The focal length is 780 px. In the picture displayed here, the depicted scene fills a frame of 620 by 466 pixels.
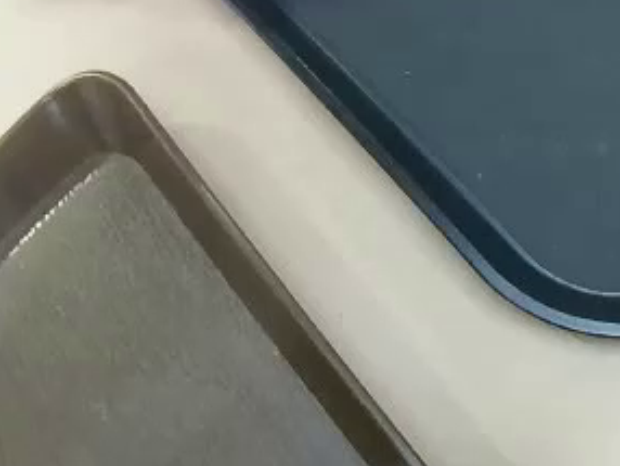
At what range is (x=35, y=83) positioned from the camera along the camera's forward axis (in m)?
0.31

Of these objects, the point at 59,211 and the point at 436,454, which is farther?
the point at 59,211

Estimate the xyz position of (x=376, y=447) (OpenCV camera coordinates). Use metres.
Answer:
(0.020, 0.067, 0.237)

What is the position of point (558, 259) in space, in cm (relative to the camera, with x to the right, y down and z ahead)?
(7.8, 0.7, 23.7)

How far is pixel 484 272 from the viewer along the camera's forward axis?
238mm

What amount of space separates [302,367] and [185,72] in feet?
0.40

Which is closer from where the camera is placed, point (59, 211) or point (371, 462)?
point (371, 462)

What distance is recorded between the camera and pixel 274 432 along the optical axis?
0.817 ft

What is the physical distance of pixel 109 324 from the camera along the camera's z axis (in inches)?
10.83

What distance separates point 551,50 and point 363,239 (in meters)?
0.09

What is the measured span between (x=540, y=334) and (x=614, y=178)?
5.6 centimetres

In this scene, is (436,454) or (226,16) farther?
(226,16)

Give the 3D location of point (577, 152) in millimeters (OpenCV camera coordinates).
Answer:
(86, -27, 243)

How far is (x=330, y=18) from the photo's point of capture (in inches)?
10.98

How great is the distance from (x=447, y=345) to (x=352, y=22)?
0.12 metres

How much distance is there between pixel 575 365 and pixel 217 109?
15.5 cm

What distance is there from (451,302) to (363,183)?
0.05 m

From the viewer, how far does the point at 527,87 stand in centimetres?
25.3

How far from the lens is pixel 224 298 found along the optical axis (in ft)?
0.87

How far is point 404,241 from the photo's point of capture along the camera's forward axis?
0.25 metres

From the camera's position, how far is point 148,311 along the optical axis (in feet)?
0.89
